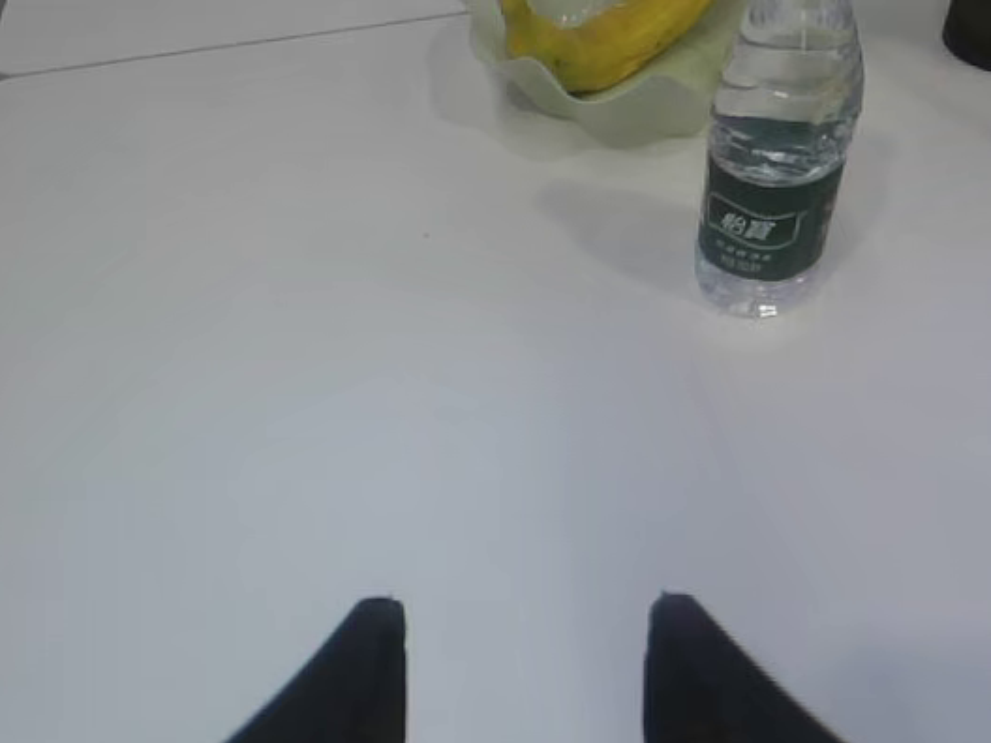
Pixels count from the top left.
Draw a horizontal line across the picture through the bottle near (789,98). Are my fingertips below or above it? Below.
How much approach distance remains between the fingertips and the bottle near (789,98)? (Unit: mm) 287
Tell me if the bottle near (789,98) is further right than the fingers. Yep.
